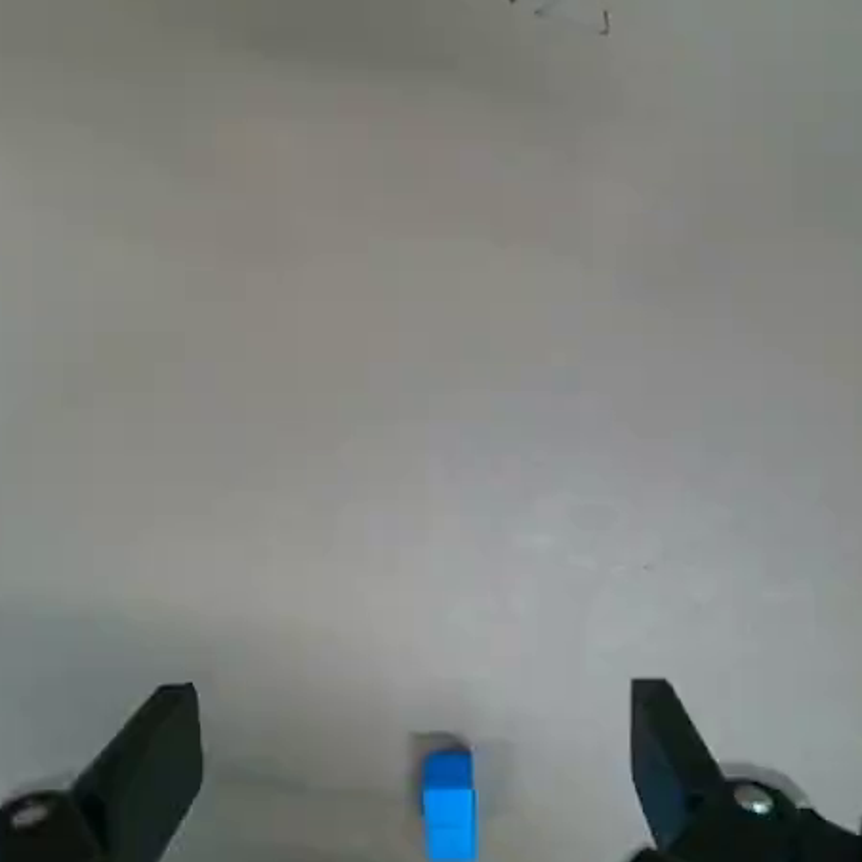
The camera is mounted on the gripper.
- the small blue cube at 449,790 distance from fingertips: 6.1in.
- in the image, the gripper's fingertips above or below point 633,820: Above.
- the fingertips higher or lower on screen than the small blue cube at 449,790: Higher.
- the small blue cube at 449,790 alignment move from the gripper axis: Right 0.1in and down 4.0in.
